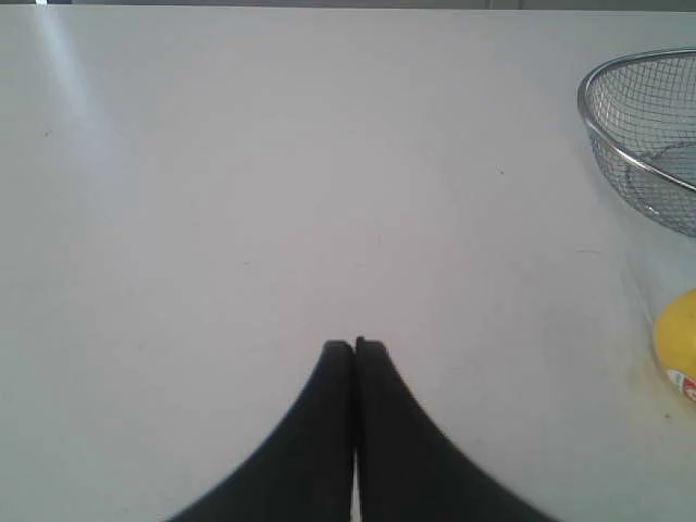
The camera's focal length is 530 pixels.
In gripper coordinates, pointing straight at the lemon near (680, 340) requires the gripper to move down.
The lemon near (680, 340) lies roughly 7.9 in from the fingertips.
